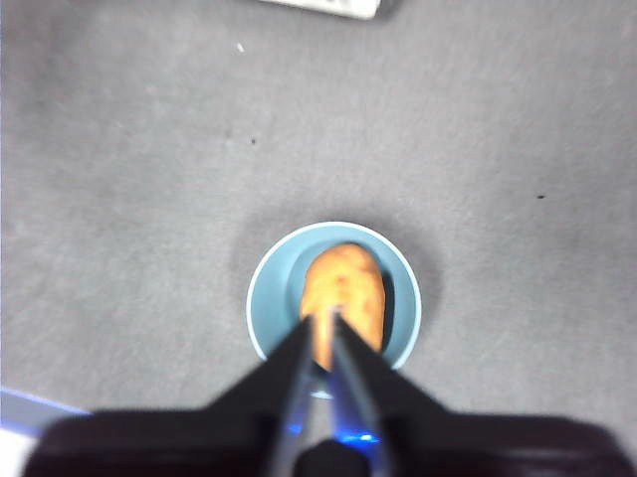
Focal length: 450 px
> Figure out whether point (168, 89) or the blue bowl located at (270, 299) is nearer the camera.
the blue bowl located at (270, 299)
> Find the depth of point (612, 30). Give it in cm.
39.4 cm
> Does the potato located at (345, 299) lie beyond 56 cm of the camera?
no
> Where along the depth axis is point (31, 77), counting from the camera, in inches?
17.4 in
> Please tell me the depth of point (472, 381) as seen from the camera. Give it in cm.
33.9 cm
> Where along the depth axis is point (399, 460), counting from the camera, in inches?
2.4 in
